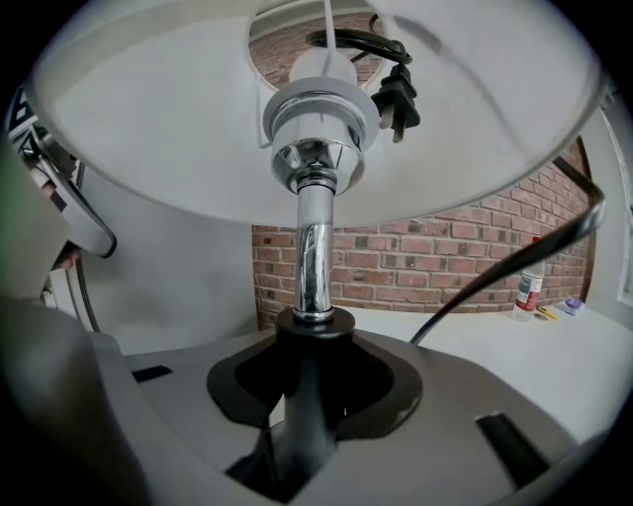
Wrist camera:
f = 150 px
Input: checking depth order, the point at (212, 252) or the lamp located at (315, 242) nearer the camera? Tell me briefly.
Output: Should be the lamp located at (315, 242).
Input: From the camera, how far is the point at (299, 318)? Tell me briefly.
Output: Looks like 7.9 cm.
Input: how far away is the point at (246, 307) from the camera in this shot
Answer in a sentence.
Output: The depth is 50.8 cm.
